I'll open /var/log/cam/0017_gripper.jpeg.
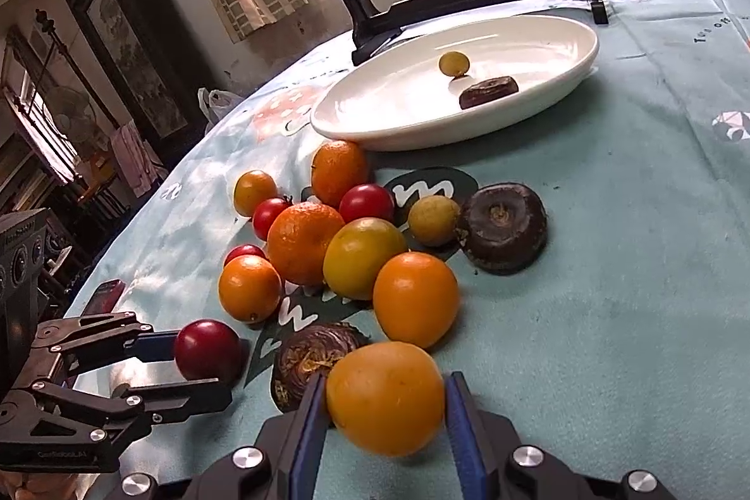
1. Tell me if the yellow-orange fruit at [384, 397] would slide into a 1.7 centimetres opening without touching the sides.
no
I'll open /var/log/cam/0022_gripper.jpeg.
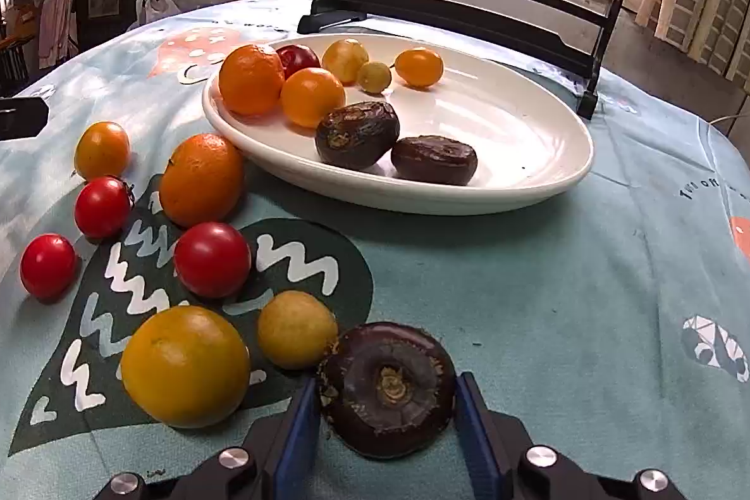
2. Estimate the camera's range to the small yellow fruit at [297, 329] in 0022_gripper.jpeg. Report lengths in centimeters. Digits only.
12.1
